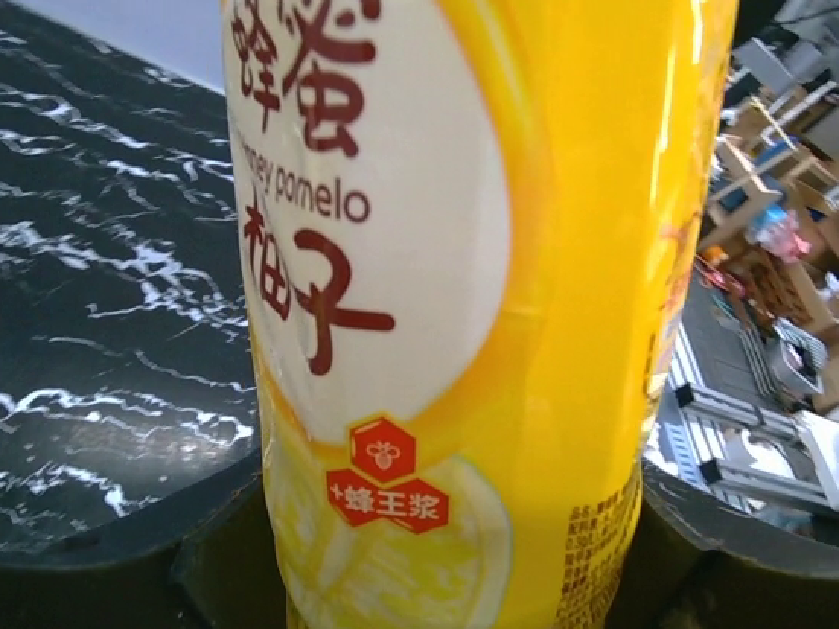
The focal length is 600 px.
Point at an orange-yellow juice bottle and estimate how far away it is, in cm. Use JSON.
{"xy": [471, 166], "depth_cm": 5.7}
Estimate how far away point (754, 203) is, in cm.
330.2
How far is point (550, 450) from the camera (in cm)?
7.0
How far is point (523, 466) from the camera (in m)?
0.070
